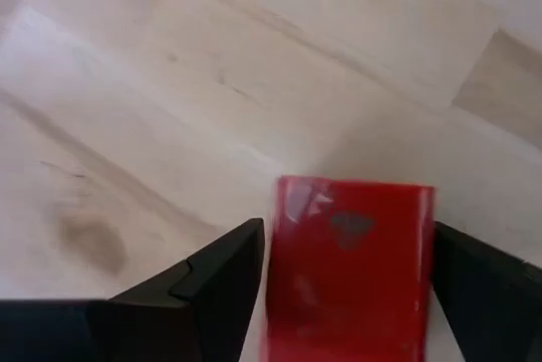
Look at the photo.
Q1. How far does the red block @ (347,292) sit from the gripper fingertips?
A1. 1.0 inches, roughly.

